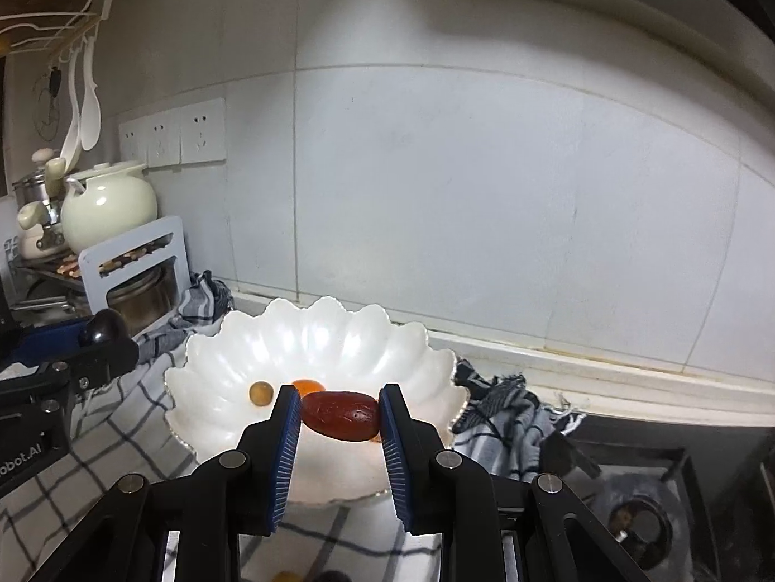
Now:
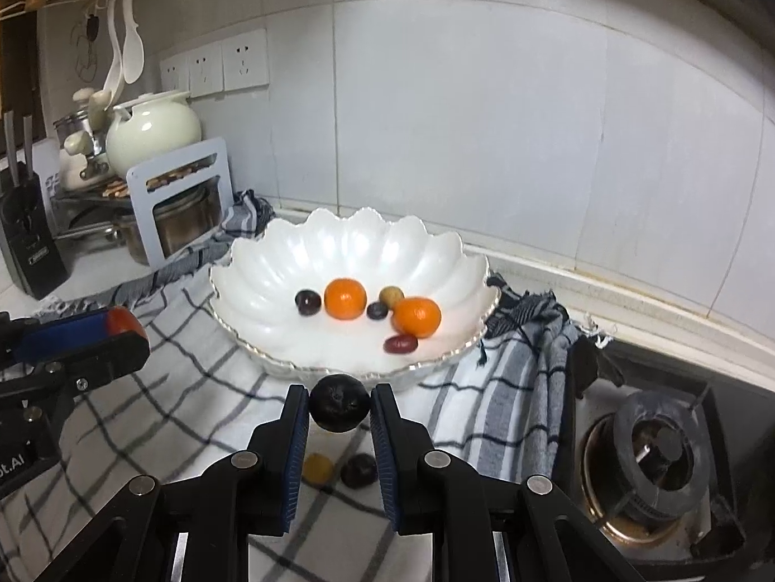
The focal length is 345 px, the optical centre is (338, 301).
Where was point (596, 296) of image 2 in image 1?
[567, 372]
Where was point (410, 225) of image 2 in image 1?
[373, 315]
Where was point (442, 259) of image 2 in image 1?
[406, 352]
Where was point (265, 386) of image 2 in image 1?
hidden
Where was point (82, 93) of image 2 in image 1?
[41, 153]
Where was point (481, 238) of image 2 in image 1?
[447, 324]
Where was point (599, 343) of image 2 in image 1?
[572, 424]
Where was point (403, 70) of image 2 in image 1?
[367, 148]
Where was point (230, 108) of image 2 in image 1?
[187, 183]
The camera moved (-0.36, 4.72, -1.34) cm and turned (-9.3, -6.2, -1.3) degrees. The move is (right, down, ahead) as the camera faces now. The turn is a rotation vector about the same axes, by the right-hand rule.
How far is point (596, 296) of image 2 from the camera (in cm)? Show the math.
Same point in image 1: (567, 372)
Lens distortion: too large to triangulate
Depth ~ 35.6 cm
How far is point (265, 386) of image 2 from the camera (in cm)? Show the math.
Same point in image 1: hidden, so can't triangulate
Depth ~ 30.0 cm
